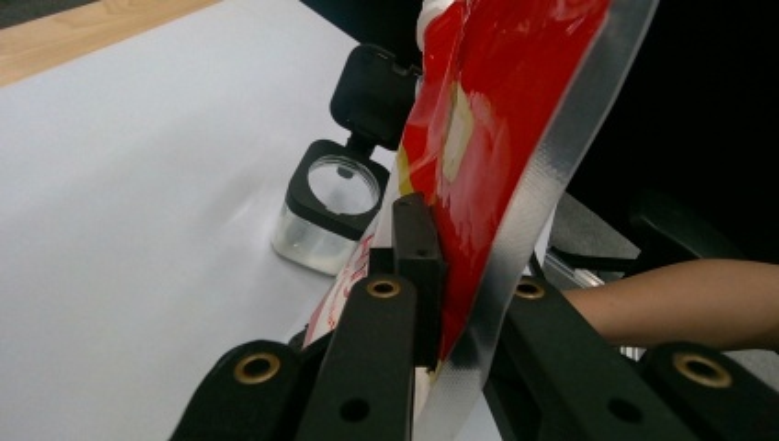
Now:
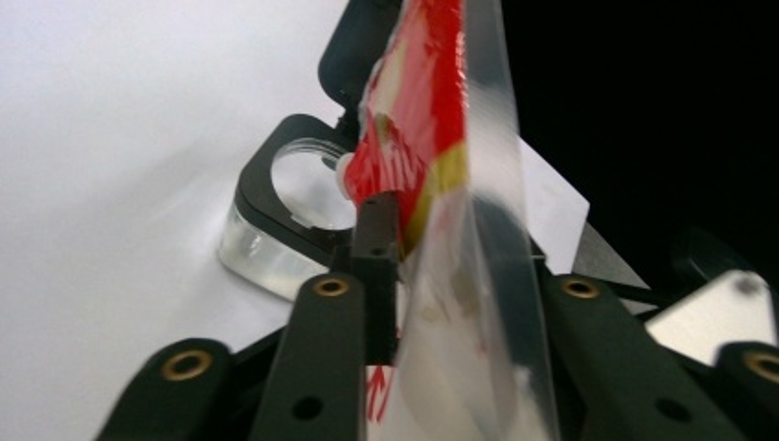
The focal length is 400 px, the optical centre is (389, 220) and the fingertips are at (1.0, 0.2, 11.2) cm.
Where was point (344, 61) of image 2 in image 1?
[345, 99]
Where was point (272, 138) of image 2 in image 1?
[306, 157]
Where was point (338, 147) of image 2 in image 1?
[351, 160]
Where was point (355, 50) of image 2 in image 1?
[352, 91]
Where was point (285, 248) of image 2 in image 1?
[325, 232]
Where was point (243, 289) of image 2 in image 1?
[293, 270]
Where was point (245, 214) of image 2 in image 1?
[294, 210]
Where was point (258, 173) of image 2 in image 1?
[300, 181]
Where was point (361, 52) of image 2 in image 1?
[357, 92]
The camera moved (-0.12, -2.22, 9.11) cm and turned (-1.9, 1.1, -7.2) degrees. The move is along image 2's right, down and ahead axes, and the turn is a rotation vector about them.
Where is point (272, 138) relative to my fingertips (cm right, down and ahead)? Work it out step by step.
Same point in image 1: (306, 157)
Lens distortion: small
Corrected for the turn = (306, 157) rotated by (1.9, -1.1, 7.2) degrees = (307, 133)
Parallax in x = 307 - 272 = 35 px
Pixels from centre = 307 - 389 = -82 px
Depth = (focal length * move right - pixels from centre * move ahead) / parallax = (400 * (-0.12) - (-82) * 9.11) / 35 = (-48 - (-747.02)) / 35 = 699.02 / 35 = 20.0 cm
Right of the camera = (x - centre x) * depth / focal length = (272 - 389) * 20.0 / 400 = -5.8 cm
Down from the camera = (y - centre y) * depth / focal length = (138 - 220) * 20.0 / 400 = -4.1 cm
Offset = (right, down, depth) - fingertips = (-5.8, -4.1, 20.0) - (1.0, 0.2, 11.2) = (-6.8, -4.3, 8.8) cm
Would closing now pinch that exact spot? no
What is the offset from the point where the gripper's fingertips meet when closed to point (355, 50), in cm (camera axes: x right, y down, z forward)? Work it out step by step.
Same point in image 1: (352, 91)
Lens distortion: small
Corrected for the turn = (352, 91) rotated by (1.9, -1.1, 7.2) degrees = (361, 72)
Parallax in y = 72 - 50 = 22 px
Pixels from centre = 72 - 220 = -148 px
Depth = (focal length * move down - pixels from centre * move ahead) / parallax = (400 * (-2.22) - (-148) * 9.11) / 22 = (-888 - (-1348.28)) / 22 = 460.28 / 22 = 20.9 cm
Right of the camera = (x - centre x) * depth / focal length = (355 - 389) * 20.9 / 400 = -1.8 cm
Down from the camera = (y - centre y) * depth / focal length = (50 - 220) * 20.9 / 400 = -8.9 cm
Offset = (right, down, depth) - fingertips = (-1.8, -8.9, 20.9) - (1.0, 0.2, 11.2) = (-2.8, -9.1, 9.7) cm
Would closing now pinch that exact spot? no
